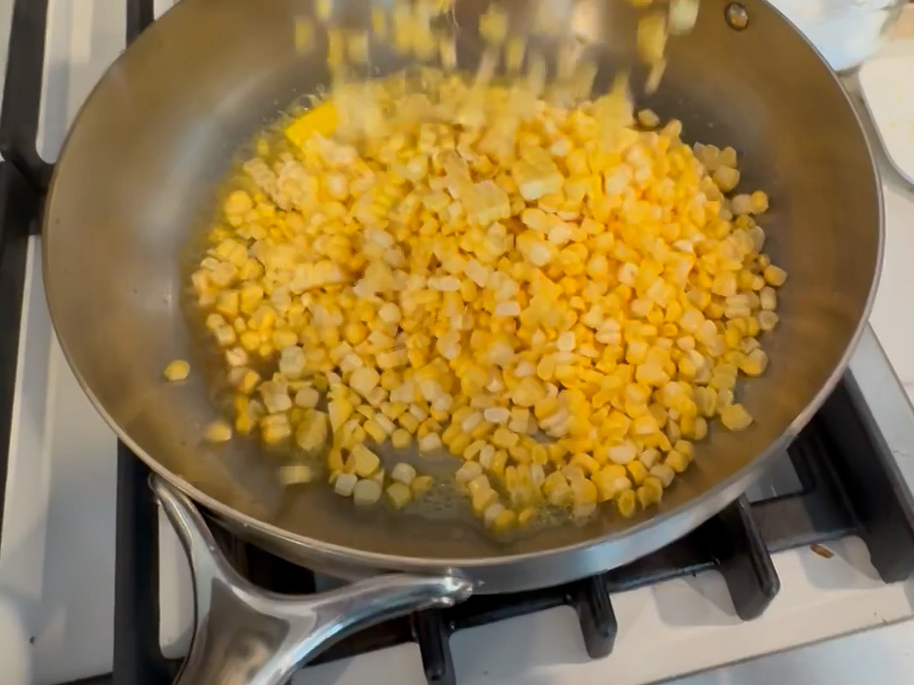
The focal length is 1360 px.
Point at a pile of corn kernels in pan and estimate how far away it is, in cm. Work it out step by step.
Pixel: (486, 294)
Edges: (194, 288), (772, 300)
Apparent size = √((772 − 194)² + (300 − 288)²) = 578 px
Physical size ≈ 21.9 cm
Distance from the camera = focal length × physical size / apparent size = 1360 × 21.9 / 578 = 51.5 cm
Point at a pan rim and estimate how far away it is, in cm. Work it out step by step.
Pixel: (504, 559)
Edges: (153, 470), (812, 417)
Apparent size = √((812 − 153)² + (470 − 417)²) = 661 px
Physical size ≈ 20.0 cm
Distance from the camera = focal length × physical size / apparent size = 1360 × 20.0 / 661 = 41.1 cm
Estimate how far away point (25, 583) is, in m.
0.46
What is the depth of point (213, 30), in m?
0.55
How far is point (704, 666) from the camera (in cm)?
44.8
